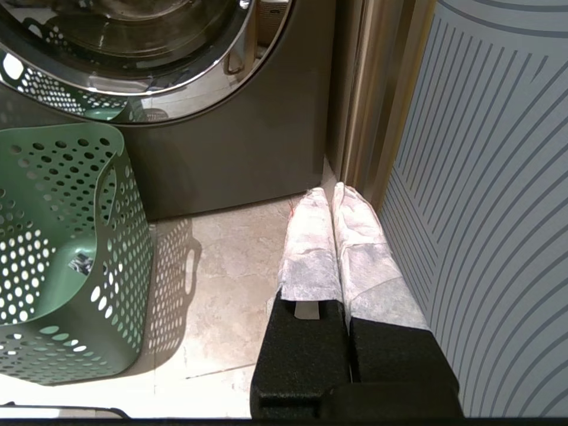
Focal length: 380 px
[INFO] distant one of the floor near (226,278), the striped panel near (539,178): The floor.
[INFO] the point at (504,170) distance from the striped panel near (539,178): 3.0 cm.
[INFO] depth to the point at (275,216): 92.3 cm.
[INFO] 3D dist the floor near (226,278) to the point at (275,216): 19.5 cm.
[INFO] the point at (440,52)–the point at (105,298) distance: 52.5 cm.
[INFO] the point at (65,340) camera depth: 51.4 cm.
